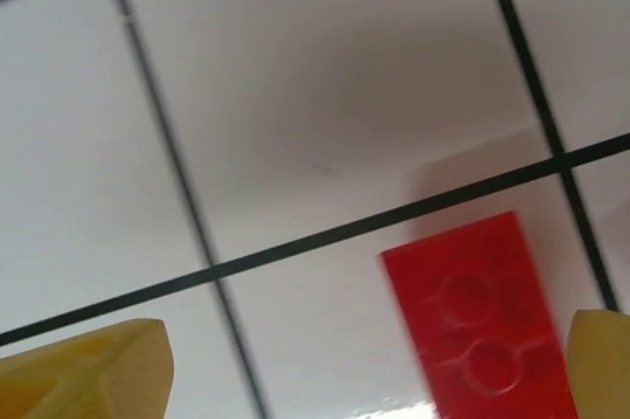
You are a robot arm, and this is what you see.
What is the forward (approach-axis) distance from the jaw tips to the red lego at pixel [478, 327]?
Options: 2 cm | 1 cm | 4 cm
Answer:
2 cm
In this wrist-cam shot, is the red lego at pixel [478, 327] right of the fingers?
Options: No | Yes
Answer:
Yes
